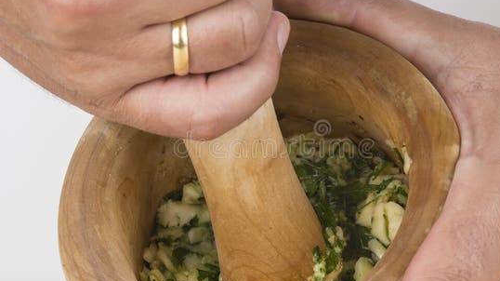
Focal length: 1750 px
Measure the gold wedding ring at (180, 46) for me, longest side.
About 2.0 cm, I think.
